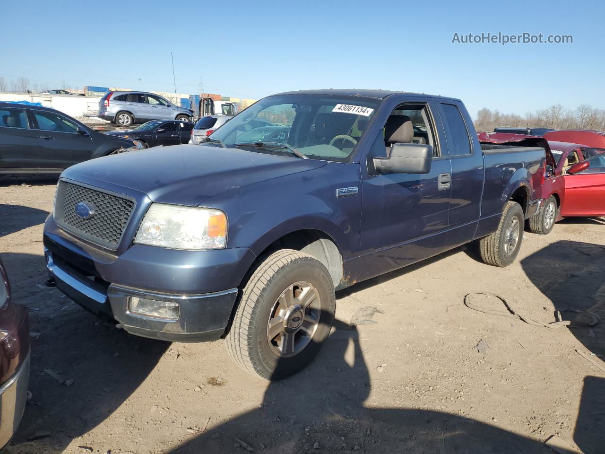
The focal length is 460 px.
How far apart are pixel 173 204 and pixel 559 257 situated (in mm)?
5928

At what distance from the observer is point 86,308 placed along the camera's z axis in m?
2.76

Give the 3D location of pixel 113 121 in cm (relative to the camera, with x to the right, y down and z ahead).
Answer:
(-880, -489, 2134)

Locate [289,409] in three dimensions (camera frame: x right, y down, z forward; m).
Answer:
(-0.08, 1.10, 2.77)

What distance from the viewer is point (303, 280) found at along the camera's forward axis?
9.73 feet

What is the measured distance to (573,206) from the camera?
825cm

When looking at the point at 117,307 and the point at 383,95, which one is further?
the point at 383,95

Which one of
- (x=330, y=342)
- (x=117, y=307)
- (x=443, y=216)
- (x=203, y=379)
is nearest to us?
(x=117, y=307)

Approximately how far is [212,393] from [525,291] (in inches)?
149

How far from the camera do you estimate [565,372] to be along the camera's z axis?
11.2 ft

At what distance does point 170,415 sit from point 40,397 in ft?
2.61

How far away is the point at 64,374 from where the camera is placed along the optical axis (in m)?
2.97

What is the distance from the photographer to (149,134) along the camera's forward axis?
15414 millimetres

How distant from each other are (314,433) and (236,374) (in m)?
0.77

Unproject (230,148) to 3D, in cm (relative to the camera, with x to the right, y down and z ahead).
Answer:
(-60, -65, 379)

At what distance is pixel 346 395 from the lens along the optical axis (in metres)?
2.95

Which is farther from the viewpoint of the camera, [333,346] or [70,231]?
[333,346]

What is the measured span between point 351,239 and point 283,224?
73 centimetres

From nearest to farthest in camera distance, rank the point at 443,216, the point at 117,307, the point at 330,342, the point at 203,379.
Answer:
the point at 117,307 < the point at 203,379 < the point at 330,342 < the point at 443,216

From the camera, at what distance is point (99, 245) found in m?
2.70

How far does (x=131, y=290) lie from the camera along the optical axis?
250 centimetres

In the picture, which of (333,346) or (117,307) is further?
(333,346)

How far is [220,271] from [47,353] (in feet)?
5.27
